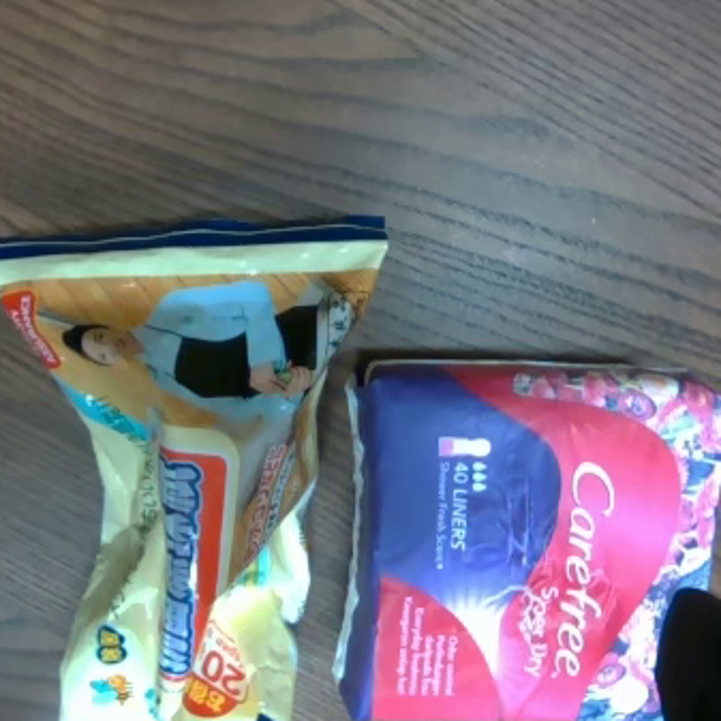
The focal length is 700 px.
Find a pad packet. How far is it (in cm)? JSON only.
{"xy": [540, 467], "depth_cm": 22.7}
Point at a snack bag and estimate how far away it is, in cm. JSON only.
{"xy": [182, 319], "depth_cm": 21.9}
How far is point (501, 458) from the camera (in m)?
0.228
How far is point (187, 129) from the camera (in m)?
0.268
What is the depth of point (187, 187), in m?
0.272
